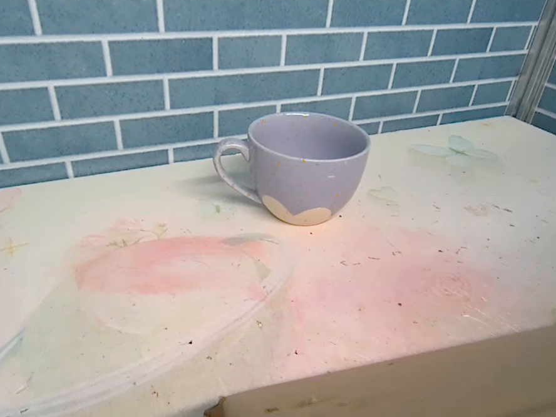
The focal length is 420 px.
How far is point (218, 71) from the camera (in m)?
0.529
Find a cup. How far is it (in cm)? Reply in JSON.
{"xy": [303, 163], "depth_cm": 37.1}
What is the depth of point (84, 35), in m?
0.447
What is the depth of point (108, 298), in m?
0.324
